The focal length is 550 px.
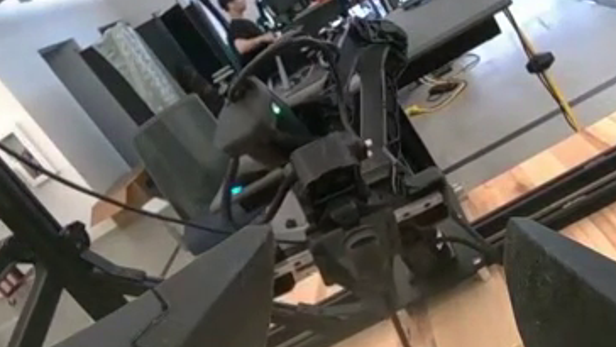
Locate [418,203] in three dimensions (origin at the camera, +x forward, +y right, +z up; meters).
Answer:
(0.472, 0.096, -0.026)

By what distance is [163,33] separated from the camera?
506.4cm

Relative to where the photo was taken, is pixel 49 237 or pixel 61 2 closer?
pixel 49 237

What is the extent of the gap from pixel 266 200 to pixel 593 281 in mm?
1159

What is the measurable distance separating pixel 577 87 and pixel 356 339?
242.7 centimetres

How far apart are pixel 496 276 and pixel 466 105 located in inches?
111.26

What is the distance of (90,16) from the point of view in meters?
5.375

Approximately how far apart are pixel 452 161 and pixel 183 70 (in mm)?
3093

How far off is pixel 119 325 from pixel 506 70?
3.613 metres

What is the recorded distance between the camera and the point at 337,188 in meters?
0.456

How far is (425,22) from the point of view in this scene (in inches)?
47.98

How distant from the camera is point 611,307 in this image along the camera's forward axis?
0.070 meters

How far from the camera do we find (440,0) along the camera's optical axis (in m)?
1.328

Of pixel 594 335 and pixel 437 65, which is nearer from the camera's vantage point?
pixel 594 335

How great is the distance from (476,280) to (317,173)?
29.7cm

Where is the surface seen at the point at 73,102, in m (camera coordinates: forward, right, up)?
(5.245, -2.179, 0.670)

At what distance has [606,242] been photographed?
54.9 centimetres

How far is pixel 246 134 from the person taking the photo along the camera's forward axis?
0.467 m

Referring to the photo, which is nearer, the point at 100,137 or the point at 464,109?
the point at 464,109

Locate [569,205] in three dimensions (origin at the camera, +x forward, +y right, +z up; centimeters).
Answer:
(60.4, 29.6, -3.6)

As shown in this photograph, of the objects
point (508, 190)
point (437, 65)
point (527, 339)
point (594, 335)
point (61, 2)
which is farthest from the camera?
point (61, 2)

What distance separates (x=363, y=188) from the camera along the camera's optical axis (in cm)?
45.6

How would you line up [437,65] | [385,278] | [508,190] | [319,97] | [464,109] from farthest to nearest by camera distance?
[464,109], [437,65], [508,190], [319,97], [385,278]
